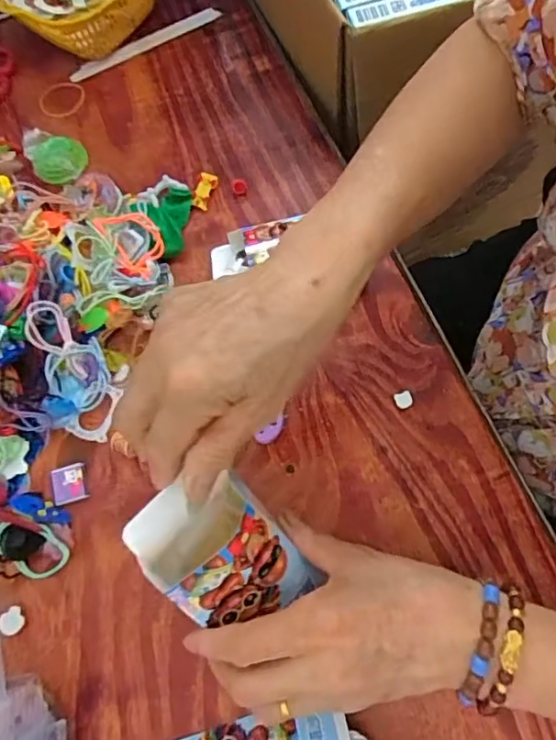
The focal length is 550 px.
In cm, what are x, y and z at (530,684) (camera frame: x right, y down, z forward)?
(12.3, 15.2, 26.7)

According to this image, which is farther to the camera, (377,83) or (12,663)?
(377,83)

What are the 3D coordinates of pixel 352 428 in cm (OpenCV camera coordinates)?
(5.6, 4.2, 40.5)

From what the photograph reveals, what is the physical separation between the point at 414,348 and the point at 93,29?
0.418 metres

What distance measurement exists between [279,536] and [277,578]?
0.86 inches

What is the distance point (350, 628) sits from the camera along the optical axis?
27.4cm

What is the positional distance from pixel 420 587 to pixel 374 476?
111 millimetres

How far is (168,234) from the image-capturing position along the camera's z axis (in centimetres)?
45.6

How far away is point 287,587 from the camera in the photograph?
32.0 centimetres

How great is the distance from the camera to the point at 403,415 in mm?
403

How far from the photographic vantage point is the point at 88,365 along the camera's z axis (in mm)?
432

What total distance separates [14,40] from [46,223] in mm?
260

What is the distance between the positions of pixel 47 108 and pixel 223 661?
1.694 feet

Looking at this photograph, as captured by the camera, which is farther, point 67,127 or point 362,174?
point 67,127

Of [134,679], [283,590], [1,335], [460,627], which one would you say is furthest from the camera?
[1,335]

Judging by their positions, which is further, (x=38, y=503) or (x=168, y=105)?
(x=168, y=105)

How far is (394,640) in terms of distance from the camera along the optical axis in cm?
27.3

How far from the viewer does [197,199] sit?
1.588ft

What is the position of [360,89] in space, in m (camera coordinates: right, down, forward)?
(0.068, -0.230, 0.438)

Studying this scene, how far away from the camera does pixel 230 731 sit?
35.0cm

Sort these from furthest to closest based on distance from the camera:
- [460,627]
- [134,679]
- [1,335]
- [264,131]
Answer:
[264,131] > [1,335] > [134,679] > [460,627]

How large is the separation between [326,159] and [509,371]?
24.6 centimetres

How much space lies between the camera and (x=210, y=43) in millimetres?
555
